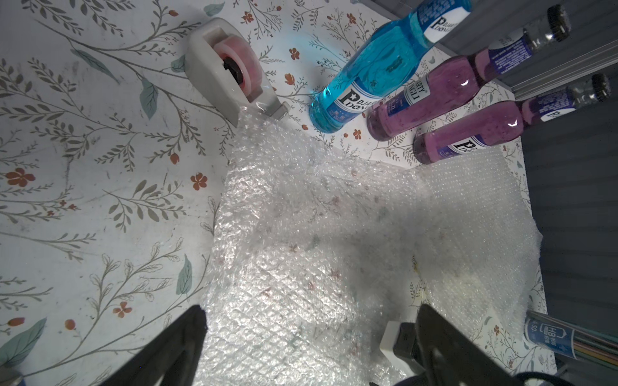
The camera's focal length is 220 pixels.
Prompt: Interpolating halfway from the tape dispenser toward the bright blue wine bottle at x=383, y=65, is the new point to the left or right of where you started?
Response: right

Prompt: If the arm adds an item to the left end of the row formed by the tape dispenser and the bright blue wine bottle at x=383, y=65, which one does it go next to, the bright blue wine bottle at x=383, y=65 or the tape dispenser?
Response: the tape dispenser

